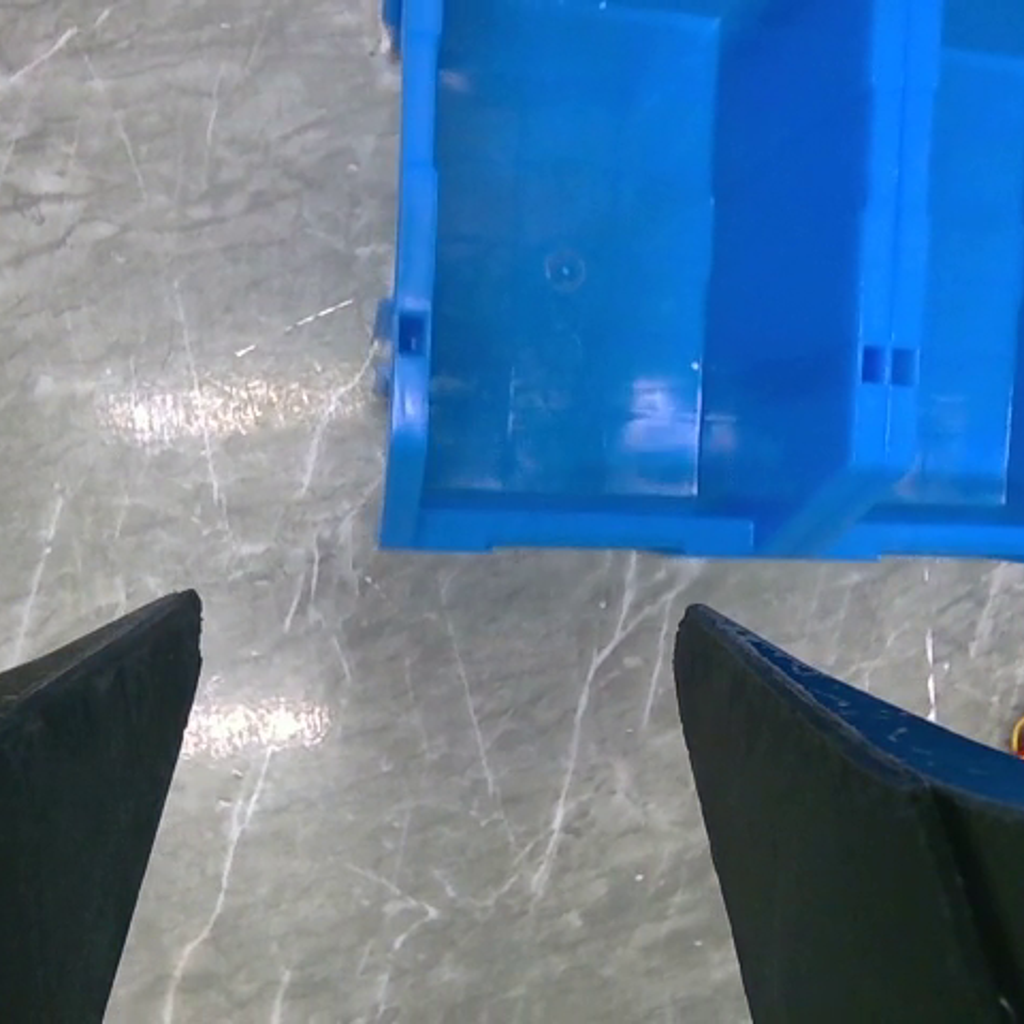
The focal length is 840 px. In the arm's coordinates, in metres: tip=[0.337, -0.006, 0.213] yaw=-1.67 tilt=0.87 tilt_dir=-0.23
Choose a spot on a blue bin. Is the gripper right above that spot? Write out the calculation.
Blue bin: pixel (773, 278)
Going straight down, the gripper lands at: (384, 550)
Error right in the image ≈ 0.135 m
Error up in the image ≈ 0.101 m
Image right, in the arm's axes = (cos(yaw), sin(yaw)) = (cos(-1.67), sin(-1.67)) = (-0.099, -0.995)
Image up, in the arm's axes = (-sin(yaw), cos(yaw)) = (0.995, -0.099)
Move = error right × image right + error up × image up = 0.135 × (-0.099, -0.995) + 0.101 × (0.995, -0.099) = (0.087, -0.144) m
Goal = tip + move = (0.337, -0.006) + (0.087, -0.144) = (0.424, -0.150) m
Length of the move = √(0.087² + (-0.144)²) = 0.168 m
Lined up (within 0.02 m)? 0.168 ≥ 0.02, so no
